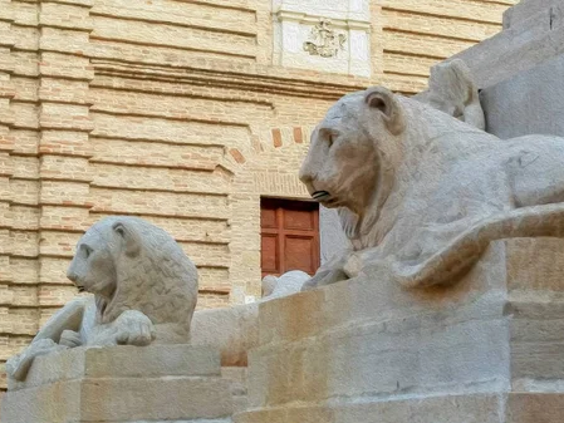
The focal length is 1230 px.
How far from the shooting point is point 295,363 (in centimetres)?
421

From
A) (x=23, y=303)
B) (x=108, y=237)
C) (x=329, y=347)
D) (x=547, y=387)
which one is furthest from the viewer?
(x=23, y=303)

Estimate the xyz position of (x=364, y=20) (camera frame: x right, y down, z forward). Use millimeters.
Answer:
(1119, -2578, 16618)

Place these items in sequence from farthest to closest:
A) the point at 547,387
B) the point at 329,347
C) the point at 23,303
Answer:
1. the point at 23,303
2. the point at 329,347
3. the point at 547,387

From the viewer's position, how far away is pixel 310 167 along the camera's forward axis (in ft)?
14.3

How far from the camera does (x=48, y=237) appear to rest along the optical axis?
46.9ft

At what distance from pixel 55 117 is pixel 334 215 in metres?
8.05

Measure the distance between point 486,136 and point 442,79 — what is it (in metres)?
2.10

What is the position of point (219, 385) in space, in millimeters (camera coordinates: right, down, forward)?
(-284, 790, 5587)

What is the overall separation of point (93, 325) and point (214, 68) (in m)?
9.82

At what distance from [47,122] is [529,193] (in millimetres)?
11594

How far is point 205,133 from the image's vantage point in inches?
620

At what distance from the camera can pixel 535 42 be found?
636cm

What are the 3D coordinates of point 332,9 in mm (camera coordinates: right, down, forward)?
(668, -2689, 16379)

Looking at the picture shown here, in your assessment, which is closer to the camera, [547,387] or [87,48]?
[547,387]

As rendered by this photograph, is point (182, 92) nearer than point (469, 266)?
No

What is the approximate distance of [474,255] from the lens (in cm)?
347

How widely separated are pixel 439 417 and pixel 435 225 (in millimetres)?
669

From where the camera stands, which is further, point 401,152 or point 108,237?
point 108,237

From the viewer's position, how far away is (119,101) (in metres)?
15.3

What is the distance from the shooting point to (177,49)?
15.7 m

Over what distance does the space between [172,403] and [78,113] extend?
32.3ft

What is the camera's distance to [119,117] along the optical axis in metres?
15.3
